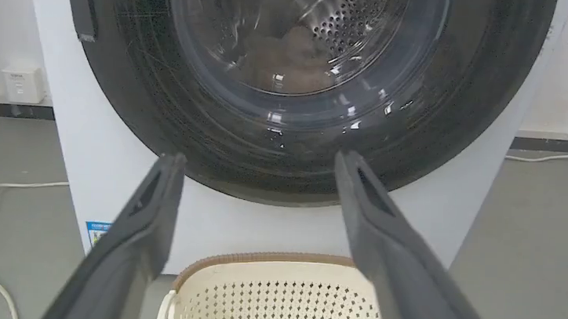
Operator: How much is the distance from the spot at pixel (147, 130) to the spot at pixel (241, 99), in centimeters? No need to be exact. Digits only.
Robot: 13
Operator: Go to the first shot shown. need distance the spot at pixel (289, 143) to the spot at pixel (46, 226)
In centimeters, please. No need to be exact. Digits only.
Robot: 57
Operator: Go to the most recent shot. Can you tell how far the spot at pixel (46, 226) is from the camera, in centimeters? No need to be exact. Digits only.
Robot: 74
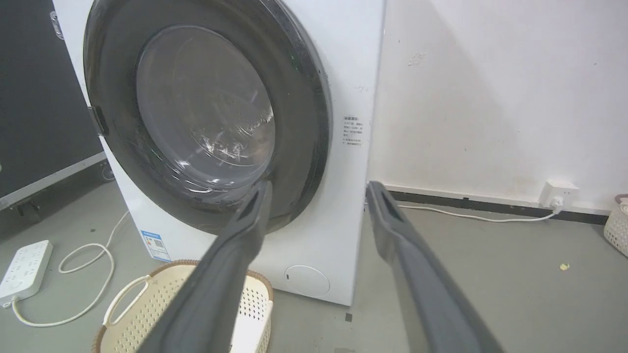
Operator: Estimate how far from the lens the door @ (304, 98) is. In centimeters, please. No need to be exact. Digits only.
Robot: 33
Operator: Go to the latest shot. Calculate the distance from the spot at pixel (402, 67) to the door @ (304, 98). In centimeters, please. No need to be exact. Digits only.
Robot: 62
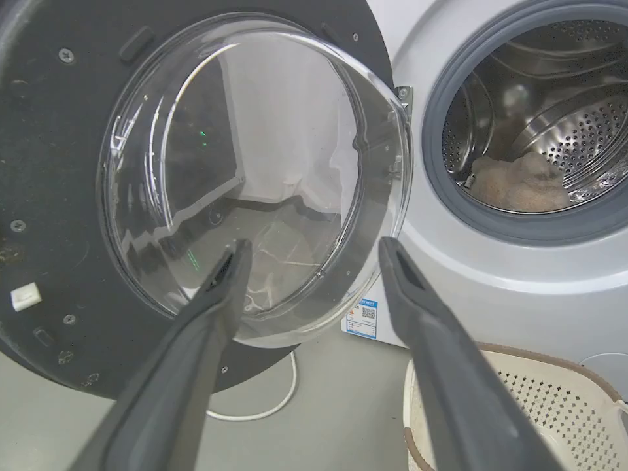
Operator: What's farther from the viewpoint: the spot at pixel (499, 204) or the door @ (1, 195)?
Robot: spot at pixel (499, 204)
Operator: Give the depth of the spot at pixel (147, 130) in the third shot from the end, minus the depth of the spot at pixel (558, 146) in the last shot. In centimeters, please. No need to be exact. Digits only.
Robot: -25
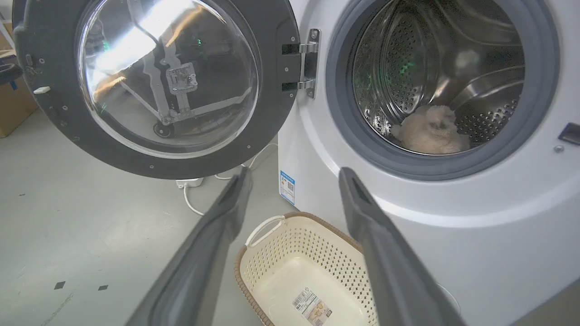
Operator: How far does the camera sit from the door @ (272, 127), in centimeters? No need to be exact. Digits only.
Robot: 51
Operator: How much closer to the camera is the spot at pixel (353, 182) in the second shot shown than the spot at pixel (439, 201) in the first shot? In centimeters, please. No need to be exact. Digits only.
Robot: 16
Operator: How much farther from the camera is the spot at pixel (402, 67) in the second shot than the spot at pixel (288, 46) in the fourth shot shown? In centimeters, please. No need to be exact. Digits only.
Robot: 37
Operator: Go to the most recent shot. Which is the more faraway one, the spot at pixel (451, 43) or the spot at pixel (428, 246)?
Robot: spot at pixel (451, 43)
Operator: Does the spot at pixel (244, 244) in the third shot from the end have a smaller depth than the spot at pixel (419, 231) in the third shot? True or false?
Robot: true
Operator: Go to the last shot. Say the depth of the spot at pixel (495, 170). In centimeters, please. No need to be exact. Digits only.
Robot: 31
